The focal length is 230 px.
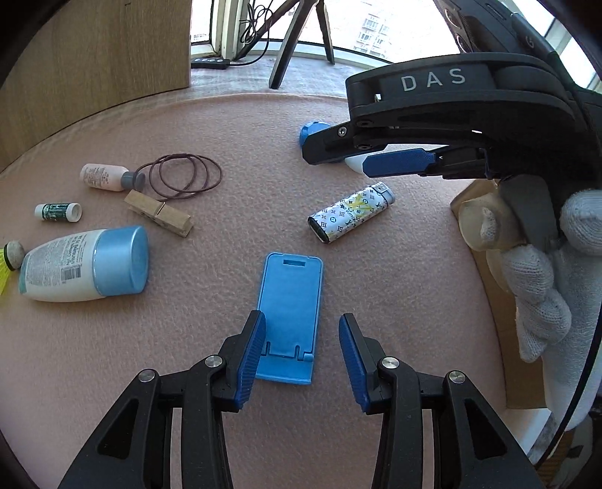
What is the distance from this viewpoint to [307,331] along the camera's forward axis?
0.428 ft

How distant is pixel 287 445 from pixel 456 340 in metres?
0.151

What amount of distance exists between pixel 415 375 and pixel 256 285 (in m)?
0.103

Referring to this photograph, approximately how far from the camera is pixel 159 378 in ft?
0.211

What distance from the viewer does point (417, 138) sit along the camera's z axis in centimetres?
8.0

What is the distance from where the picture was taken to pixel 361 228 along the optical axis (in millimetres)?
173

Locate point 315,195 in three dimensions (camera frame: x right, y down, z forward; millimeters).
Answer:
(11, -48, 176)

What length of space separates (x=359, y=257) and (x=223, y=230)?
97 mm

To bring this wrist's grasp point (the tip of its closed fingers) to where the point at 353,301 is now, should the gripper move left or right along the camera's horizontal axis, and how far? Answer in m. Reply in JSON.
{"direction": "right", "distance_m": 0.034}

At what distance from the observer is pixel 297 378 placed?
0.117 metres

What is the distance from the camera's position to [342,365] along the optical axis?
13.0 cm

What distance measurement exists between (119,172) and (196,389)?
168 millimetres

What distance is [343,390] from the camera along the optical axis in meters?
0.124

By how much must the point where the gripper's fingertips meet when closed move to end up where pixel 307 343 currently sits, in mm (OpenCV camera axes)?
(3, 15, -3)

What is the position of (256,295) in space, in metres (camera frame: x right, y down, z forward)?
(-0.028, 0.023, 0.137)

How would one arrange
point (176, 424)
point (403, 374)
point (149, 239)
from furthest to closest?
point (149, 239) → point (176, 424) → point (403, 374)

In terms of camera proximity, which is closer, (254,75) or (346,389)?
(346,389)

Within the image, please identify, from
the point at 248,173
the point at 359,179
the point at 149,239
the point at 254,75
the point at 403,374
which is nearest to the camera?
the point at 403,374

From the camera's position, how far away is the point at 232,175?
16.8 cm

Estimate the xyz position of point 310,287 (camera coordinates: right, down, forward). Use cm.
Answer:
(0.5, 1.9, 14.1)

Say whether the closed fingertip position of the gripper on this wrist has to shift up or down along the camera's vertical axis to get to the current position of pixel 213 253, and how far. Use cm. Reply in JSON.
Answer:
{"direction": "up", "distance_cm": 3.7}

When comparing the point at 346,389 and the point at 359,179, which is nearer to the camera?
the point at 346,389

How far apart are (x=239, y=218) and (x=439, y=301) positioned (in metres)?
0.168

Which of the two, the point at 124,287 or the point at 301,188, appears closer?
the point at 124,287

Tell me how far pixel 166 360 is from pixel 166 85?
0.311m

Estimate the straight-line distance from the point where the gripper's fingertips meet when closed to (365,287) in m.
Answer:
0.052

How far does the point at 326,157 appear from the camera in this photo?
118 millimetres
